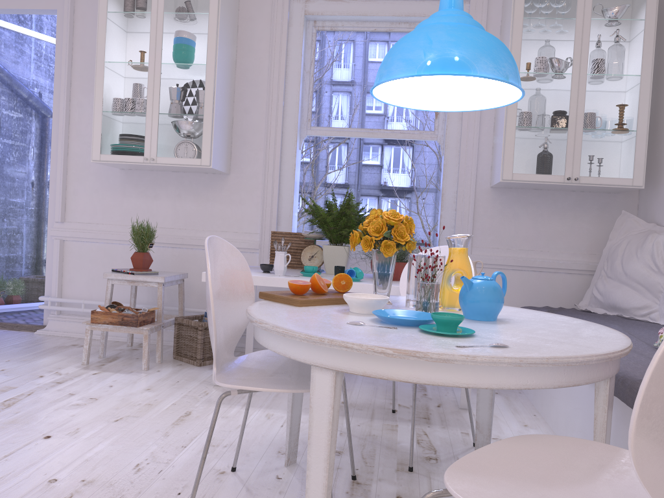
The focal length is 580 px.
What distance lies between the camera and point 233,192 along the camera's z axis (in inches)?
160

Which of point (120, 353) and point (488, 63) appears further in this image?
point (120, 353)

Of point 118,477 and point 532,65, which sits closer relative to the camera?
point 118,477

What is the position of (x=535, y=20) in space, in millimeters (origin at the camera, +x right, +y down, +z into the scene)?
(1208, -1354, 3406)

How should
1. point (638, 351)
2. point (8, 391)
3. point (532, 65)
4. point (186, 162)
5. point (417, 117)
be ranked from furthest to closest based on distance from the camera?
point (417, 117), point (186, 162), point (532, 65), point (8, 391), point (638, 351)

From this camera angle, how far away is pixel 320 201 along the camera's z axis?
7360 millimetres

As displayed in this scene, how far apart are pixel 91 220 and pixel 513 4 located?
3.20m

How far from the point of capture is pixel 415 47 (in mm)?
1959

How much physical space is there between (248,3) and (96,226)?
193cm

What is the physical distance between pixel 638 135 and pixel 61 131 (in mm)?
3848

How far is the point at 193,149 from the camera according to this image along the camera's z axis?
3.68 metres

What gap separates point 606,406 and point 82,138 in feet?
12.8

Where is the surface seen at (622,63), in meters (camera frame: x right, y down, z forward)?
(1.70, -1.08, 3.35)

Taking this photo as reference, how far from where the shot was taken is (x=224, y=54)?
149 inches

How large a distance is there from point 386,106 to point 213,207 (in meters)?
1.42

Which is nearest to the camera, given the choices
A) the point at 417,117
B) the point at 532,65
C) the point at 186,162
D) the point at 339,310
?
the point at 339,310

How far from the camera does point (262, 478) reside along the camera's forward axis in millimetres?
2016

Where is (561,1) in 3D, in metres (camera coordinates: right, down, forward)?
(1.35, -1.46, 3.39)

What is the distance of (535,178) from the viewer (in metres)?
3.43

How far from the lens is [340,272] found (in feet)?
9.82

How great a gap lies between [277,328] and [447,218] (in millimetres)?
2662

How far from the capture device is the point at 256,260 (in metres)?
4.05

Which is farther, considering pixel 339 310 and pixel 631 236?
pixel 631 236
